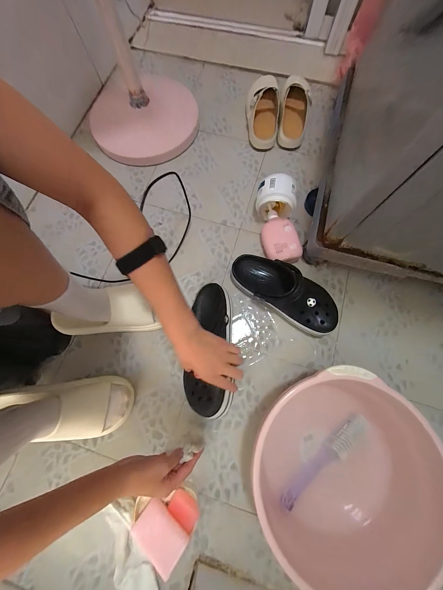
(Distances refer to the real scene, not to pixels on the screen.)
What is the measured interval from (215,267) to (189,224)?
151 mm

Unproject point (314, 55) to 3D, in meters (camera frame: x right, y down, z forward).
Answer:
(0.342, -0.885, 0.802)

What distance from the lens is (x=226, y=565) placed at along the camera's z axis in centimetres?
41.0

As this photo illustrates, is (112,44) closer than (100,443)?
No

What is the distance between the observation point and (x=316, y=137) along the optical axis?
2.290ft

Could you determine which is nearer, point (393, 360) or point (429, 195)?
point (429, 195)

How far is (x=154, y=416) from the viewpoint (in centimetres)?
48.3

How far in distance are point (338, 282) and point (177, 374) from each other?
1.504 ft

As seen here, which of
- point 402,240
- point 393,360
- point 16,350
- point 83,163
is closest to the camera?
point 83,163

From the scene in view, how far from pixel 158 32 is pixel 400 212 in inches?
44.99

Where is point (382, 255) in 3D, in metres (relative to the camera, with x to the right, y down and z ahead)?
(0.345, -0.084, 0.466)

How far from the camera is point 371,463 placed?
0.476 metres

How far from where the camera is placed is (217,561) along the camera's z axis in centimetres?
41.3

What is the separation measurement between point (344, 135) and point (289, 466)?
0.801 metres

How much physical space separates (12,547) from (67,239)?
0.634 metres

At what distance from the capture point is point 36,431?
0.353 meters

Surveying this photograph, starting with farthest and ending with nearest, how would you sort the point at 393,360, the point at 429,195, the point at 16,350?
1. the point at 393,360
2. the point at 16,350
3. the point at 429,195

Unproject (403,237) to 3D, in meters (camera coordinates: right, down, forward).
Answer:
(0.336, -0.107, 0.402)

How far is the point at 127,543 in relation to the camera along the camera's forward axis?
42.3cm

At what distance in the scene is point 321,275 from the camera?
558mm

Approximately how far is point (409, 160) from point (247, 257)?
326 mm

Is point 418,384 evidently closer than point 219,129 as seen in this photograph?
Yes

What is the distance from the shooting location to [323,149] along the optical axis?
658 millimetres
